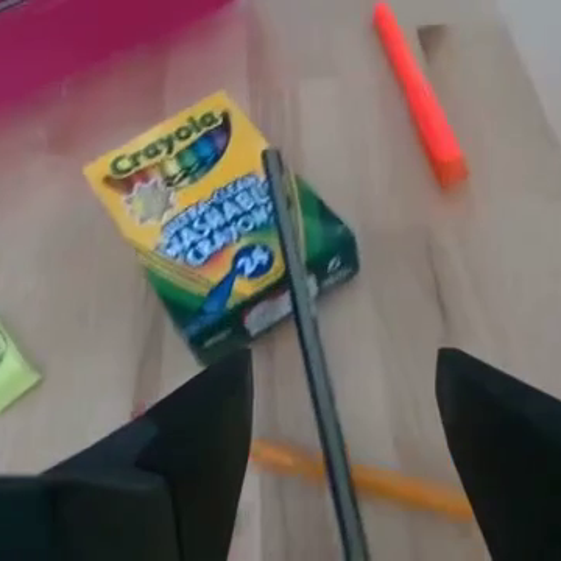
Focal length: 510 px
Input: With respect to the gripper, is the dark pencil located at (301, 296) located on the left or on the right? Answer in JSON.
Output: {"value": "left"}
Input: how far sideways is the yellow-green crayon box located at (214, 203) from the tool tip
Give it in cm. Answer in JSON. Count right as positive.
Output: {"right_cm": -4.5}
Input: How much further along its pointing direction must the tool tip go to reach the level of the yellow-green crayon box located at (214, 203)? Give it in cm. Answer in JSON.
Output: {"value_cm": 10.1}
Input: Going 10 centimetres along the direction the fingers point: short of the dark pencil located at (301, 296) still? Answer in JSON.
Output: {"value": false}
